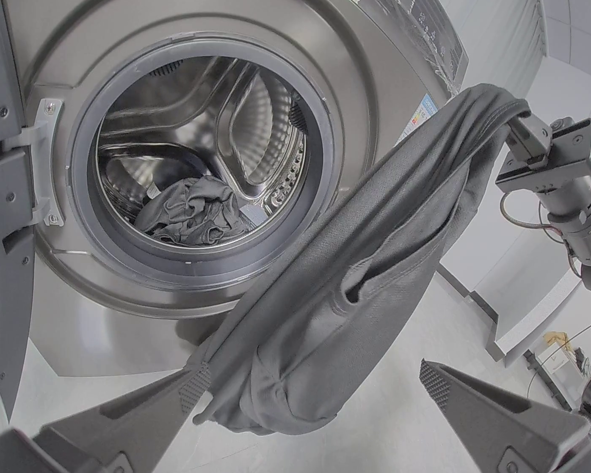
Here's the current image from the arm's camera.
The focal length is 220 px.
How far does the camera sit from the point at (232, 168)?
a: 1.146 m b: 0.788 m c: 0.541 m d: 1.669 m

c

From where this photo was taken, how far away is the point at (182, 336)?
a: 0.180 m b: 0.368 m

b

Looking at this photo, what's the depth of the point at (369, 154)?
a: 0.317 m b: 0.171 m

a

closest to cam between the point at (274, 54) and the point at (121, 286)?
a: the point at (121, 286) b: the point at (274, 54)

b

The point at (234, 291) — depth?
a: 0.182 m b: 0.367 m

b

Let me know the depth of the point at (348, 108).
a: 0.135 m b: 0.258 m

b

